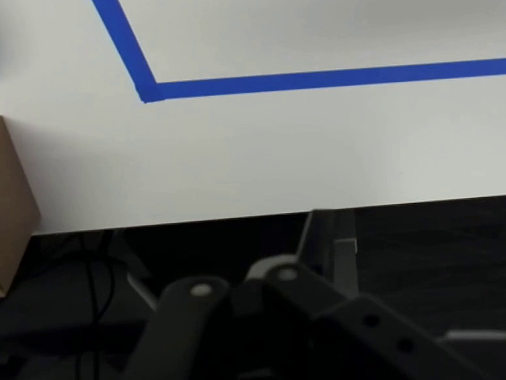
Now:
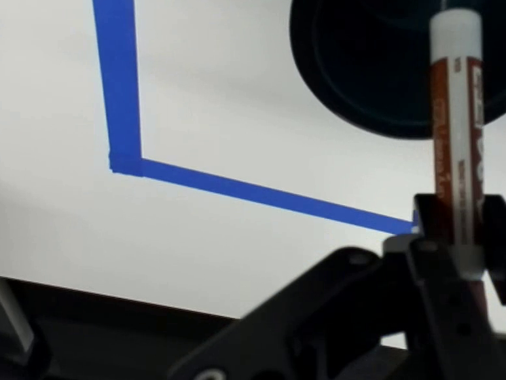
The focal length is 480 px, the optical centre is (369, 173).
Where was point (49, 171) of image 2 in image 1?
[106, 118]
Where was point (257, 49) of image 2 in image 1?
out of view
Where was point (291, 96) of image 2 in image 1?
out of view
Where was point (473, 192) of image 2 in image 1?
moved
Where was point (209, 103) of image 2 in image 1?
[178, 17]
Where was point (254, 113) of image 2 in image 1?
[209, 12]
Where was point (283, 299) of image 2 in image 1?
on the gripper
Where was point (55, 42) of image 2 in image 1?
[67, 8]
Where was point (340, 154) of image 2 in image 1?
[283, 24]
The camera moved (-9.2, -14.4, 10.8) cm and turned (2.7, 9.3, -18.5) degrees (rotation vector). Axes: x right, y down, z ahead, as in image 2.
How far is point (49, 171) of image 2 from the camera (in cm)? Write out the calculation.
Same point in image 1: (106, 118)
Lens distortion: small
With the camera's turn undone = (106, 118) rotated by (-2.7, -9.3, 18.5) degrees = (30, 34)
Disparity in y = 34 − 171 = -137 px
Pixels from centre = 34 − 173 = -139 px
Depth = (focal length × move down − pixels from centre × move ahead) / disparity = (480 × (-14.4) − (-139) × 10.8) / (-137) = (-6912 − (-1501.2)) / (-137) = -5410.8 / (-137) = 39.5 cm
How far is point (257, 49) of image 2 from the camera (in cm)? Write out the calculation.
Same point in image 1: out of view, so can't triangulate
Depth by eye ≈ 29.7 cm
